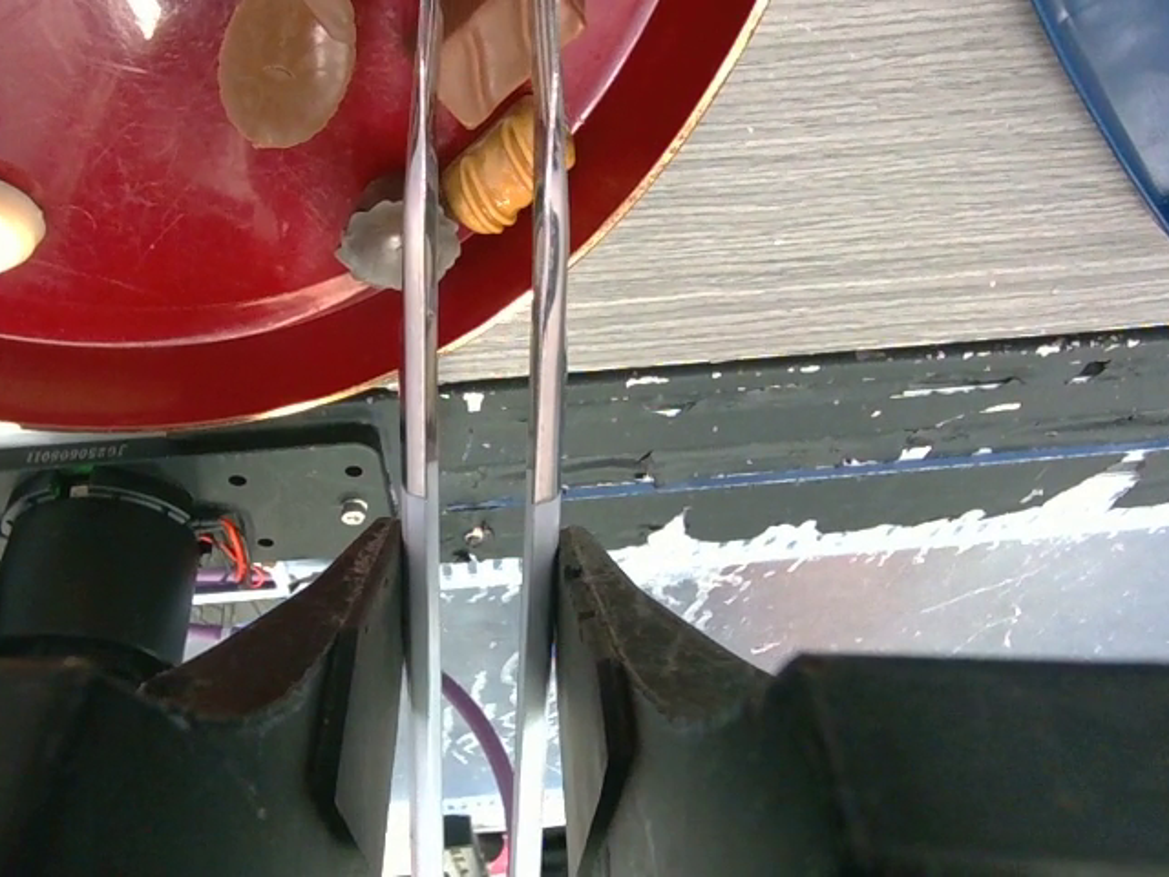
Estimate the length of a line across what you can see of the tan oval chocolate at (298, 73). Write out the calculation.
Physical size ≈ 2.5 cm
Endpoints: (220, 73), (351, 73)
Apparent size = 351 - 220 = 131 px
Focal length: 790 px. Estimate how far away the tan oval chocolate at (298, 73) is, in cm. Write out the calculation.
Distance from the camera = focal length × physical size / apparent size = 790 × 2.5 / 131 = 15.1 cm
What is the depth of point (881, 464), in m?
0.313
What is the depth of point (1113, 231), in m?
0.230
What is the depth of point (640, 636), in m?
0.089
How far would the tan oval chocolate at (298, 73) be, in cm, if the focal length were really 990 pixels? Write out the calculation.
Distance from the camera = focal length × physical size / apparent size = 990 × 2.5 / 131 = 18.9 cm
